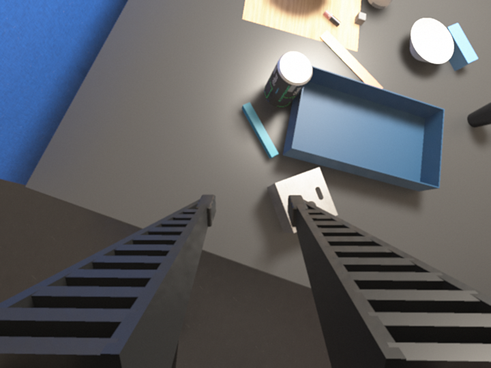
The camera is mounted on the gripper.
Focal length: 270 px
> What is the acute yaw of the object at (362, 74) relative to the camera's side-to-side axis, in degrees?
44
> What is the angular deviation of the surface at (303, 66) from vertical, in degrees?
90
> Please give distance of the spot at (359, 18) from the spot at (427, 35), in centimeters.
21.3
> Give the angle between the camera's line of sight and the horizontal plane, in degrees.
76
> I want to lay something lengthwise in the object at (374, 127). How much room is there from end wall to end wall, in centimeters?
36.1
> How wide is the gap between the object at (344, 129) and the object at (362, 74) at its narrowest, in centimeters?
1.9
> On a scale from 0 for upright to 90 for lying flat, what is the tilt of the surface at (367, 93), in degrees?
0
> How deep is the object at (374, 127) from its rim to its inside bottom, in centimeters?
5.5
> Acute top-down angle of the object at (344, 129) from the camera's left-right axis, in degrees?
12
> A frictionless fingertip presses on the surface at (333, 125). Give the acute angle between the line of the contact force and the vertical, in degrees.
0
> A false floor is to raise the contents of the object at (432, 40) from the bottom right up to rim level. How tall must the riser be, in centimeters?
4.0
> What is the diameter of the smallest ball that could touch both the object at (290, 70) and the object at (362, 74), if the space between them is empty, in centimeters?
16.0
